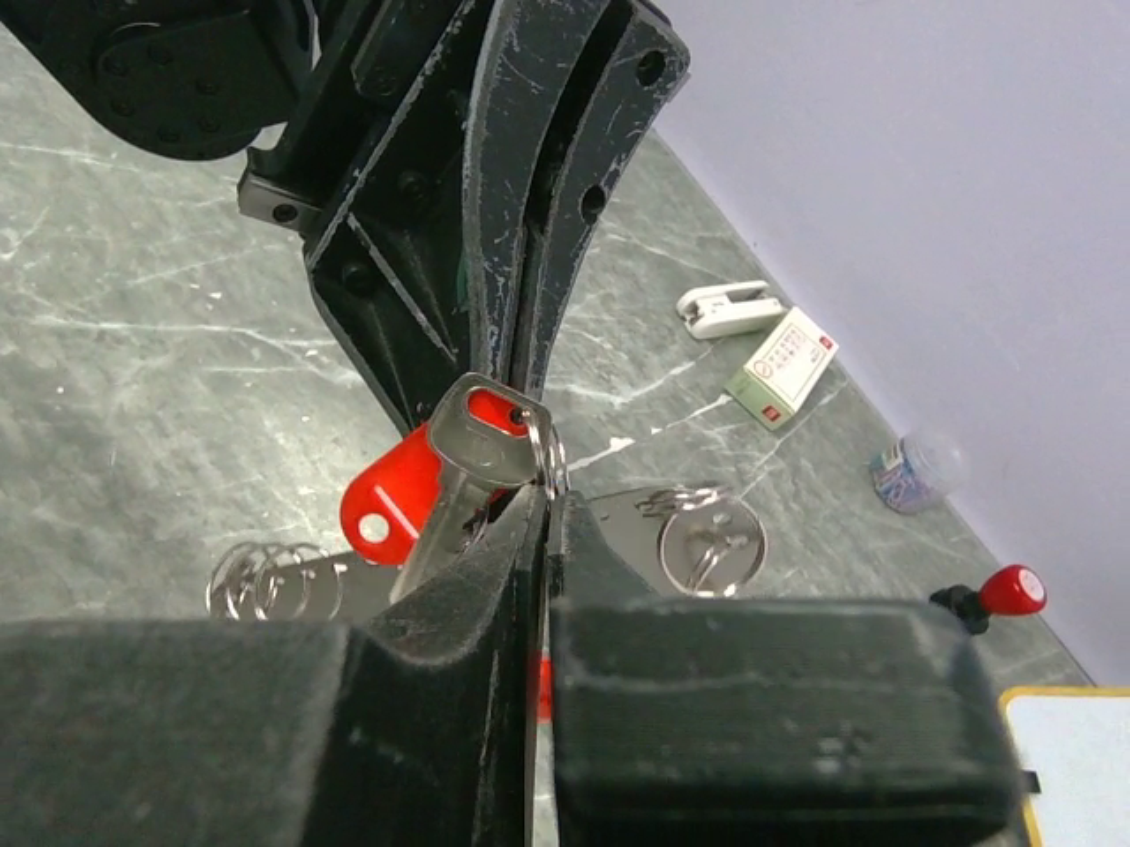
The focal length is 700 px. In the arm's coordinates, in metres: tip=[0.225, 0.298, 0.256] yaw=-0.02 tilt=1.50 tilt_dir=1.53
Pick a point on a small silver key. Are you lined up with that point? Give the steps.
Small silver key: pixel (484, 459)
Where the gripper would land, going straight down: (369, 723)
Gap right in the picture: about -0.018 m (as if seen from straight overhead; perspective puts the point's pixel right of the landing spot)
Gap up in the picture: about 0.006 m
Picture right, in the arm's axes = (cos(yaw), sin(yaw)) = (cos(-0.02), sin(-0.02)) = (1.000, -0.020)
Picture up, in the arm's axes = (-sin(yaw), cos(yaw)) = (0.020, 1.000)
Move = gap right * picture right + gap up * picture up = -0.018 * (1.000, -0.020) + 0.006 * (0.020, 1.000) = (-0.018, 0.006) m
Goal = tip + move = (0.225, 0.298) + (-0.018, 0.006) = (0.207, 0.304) m
Distance to move = sqrt((-0.018)^2 + 0.006^2) = 0.019 m
Lined up (within 0.02 m)? 0.019 < 0.02, so yes
